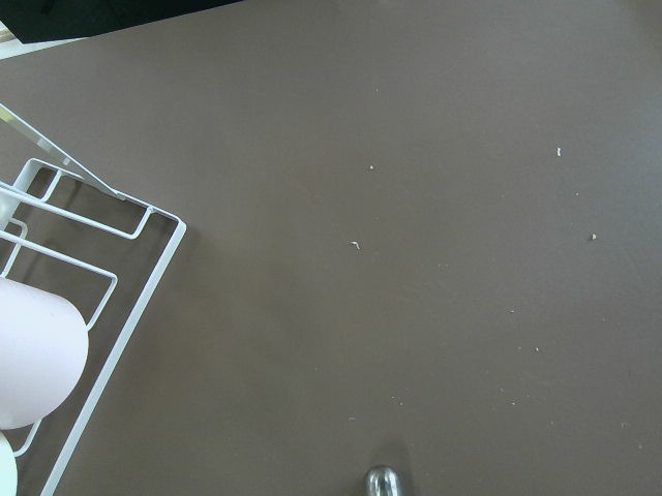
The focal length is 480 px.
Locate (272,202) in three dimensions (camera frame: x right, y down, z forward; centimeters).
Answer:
(-4.6, -3.8, 37.2)

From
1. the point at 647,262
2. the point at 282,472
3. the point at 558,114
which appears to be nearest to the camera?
the point at 282,472

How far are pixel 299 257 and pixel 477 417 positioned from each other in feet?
0.55

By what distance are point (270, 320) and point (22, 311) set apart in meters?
0.16

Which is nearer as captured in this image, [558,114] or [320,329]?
[320,329]

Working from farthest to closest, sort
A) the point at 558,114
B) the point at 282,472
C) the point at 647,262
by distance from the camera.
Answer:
the point at 558,114
the point at 647,262
the point at 282,472

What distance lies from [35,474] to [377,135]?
346mm

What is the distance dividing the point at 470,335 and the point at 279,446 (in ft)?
0.51

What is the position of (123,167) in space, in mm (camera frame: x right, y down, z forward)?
(-165, -66, 381)

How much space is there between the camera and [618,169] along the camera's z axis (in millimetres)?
374

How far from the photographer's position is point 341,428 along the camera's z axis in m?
0.33

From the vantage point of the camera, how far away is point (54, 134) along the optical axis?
389mm

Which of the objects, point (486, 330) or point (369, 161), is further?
point (369, 161)

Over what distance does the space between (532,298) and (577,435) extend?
0.10 m

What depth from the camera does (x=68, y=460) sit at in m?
0.33

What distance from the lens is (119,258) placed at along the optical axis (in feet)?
1.19

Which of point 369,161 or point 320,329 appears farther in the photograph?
point 369,161

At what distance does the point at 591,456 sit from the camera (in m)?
0.33

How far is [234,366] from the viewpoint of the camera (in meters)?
0.34

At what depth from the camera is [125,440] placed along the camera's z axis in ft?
1.09

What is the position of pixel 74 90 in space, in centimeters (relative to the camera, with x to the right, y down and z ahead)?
(-21.3, -13.3, 39.8)

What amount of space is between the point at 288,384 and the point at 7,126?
0.31 m

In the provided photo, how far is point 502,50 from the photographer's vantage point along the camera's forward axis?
1.314ft
